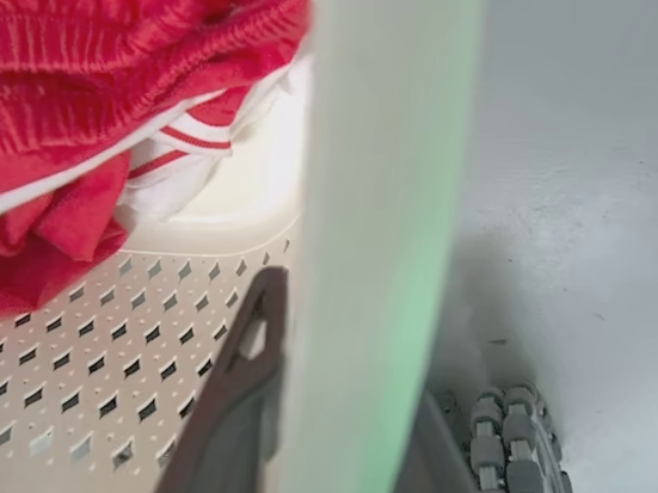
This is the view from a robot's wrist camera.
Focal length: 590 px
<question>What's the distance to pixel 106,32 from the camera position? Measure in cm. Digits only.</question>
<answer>16.0</answer>
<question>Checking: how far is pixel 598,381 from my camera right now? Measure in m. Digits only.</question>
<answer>0.258</answer>
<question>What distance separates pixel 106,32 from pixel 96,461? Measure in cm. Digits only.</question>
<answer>12.3</answer>
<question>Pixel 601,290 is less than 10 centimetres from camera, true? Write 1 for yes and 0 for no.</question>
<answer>0</answer>
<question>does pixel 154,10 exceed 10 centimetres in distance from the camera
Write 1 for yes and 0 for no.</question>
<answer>1</answer>
